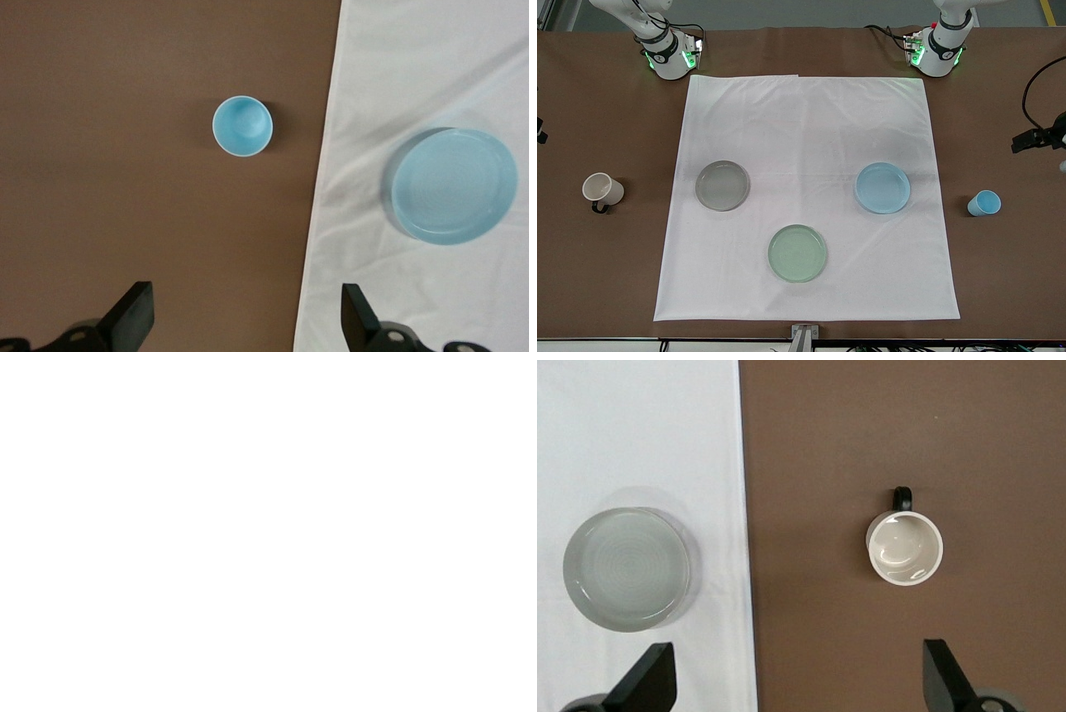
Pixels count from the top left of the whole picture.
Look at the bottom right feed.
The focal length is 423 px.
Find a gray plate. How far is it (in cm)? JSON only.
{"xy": [626, 569], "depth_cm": 62.2}
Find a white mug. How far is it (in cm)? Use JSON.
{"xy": [905, 548], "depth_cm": 61.5}
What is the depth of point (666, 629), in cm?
63.0
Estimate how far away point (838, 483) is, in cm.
61.8
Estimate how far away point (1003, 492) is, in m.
0.617
